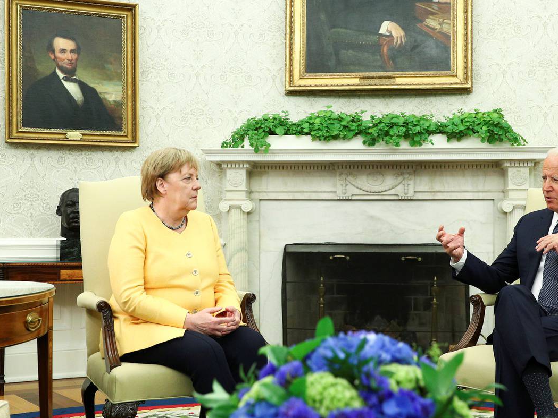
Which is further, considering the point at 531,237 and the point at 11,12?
the point at 11,12

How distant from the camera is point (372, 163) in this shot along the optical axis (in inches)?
186

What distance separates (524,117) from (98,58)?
10.7ft

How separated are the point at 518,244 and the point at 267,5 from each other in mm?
2984

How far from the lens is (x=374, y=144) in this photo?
15.0 feet

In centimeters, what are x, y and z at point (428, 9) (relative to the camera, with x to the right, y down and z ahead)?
(116, -155, 481)

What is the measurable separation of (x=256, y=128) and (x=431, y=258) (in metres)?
1.62

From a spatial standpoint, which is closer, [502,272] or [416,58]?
[502,272]

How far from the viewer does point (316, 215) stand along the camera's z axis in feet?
16.1

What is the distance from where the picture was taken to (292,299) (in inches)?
195

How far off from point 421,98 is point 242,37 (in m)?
1.49

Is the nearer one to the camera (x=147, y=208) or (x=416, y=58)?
(x=147, y=208)

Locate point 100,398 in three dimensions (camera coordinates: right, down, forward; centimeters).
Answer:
(-112, 120, 424)

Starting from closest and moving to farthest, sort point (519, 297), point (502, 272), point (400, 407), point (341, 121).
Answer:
point (400, 407) < point (519, 297) < point (502, 272) < point (341, 121)

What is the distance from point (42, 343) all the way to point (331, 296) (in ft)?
8.16

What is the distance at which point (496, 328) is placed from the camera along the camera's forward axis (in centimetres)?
257

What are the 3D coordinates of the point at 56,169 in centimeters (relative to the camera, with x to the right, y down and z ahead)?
(-164, -30, 491)

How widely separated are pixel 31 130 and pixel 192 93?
1189 mm

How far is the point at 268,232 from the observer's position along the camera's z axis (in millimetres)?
4979

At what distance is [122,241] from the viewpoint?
109 inches

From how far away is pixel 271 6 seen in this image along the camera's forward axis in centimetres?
503

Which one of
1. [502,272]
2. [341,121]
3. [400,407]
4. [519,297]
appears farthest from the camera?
[341,121]

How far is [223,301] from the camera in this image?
3.00 meters
